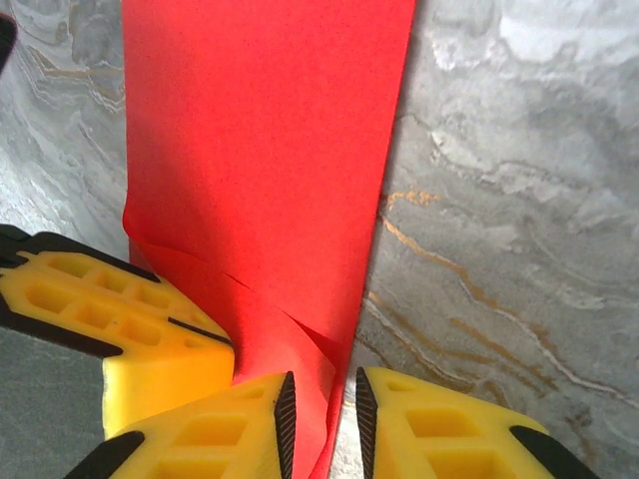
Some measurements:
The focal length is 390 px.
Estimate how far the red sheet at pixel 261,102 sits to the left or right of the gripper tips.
16 mm to the left.
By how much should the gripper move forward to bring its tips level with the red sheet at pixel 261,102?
Approx. 32 mm.
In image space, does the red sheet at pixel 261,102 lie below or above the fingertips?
Above.
